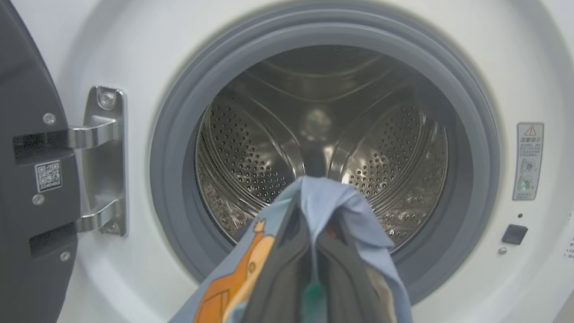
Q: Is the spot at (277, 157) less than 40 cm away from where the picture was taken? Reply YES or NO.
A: NO.
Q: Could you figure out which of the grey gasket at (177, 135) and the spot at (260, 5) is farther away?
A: The grey gasket at (177, 135).
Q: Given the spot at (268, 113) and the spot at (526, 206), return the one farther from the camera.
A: The spot at (268, 113).
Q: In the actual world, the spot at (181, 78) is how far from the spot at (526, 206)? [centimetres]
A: About 32.6 cm.
